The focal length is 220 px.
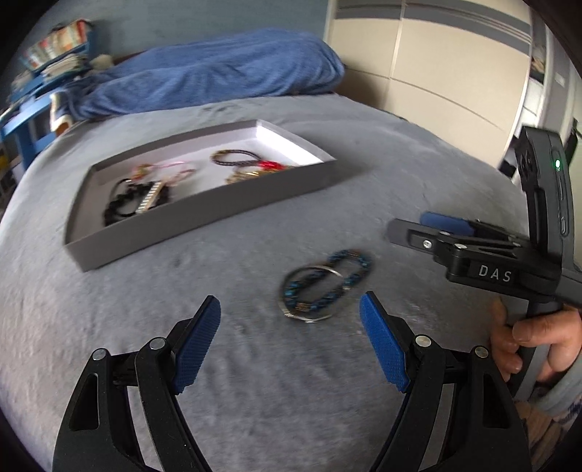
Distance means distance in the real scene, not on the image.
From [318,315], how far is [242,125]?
324 mm

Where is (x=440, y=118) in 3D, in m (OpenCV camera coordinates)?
(0.871, -0.708, 0.951)

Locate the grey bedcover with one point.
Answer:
(109, 327)

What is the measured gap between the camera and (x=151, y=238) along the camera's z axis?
0.167 m

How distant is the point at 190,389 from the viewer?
98 millimetres

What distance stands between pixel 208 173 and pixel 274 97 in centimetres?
73.1

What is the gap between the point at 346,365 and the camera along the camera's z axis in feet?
0.385

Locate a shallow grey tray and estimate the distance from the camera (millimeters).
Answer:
(204, 222), 192 millimeters

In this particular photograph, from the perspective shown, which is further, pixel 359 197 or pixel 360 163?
pixel 360 163

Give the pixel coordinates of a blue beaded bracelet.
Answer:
[324,287]

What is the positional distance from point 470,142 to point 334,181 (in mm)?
1165

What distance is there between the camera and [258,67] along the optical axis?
77.0cm

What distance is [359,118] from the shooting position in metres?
0.607

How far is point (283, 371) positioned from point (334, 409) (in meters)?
0.038

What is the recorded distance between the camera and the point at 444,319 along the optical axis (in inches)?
5.53

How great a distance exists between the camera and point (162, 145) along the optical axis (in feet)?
0.898

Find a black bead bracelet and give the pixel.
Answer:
(124,203)

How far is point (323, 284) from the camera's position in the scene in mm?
162

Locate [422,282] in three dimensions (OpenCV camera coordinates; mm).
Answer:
(114, 37, 168)

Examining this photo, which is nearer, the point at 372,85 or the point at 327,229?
the point at 327,229

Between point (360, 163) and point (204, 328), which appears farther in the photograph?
point (360, 163)
